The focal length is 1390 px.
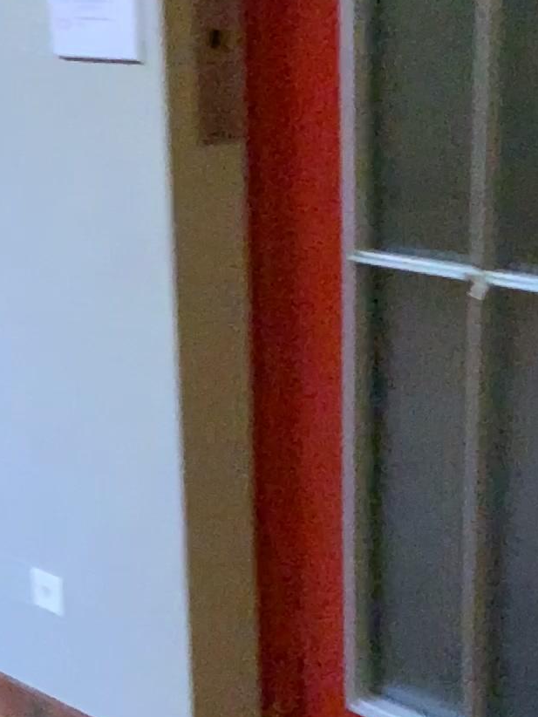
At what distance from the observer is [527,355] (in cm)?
407

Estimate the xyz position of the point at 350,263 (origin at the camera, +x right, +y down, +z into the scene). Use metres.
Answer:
(0.14, -0.17, 2.44)

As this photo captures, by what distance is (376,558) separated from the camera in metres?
3.22

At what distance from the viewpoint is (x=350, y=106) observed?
2366 mm

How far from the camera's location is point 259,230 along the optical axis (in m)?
2.53

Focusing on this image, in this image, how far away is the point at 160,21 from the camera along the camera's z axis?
230cm

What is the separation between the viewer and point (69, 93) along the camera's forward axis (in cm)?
245

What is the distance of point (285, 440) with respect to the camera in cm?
260

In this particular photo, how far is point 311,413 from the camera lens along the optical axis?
2.50 m

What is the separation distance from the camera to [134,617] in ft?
8.74
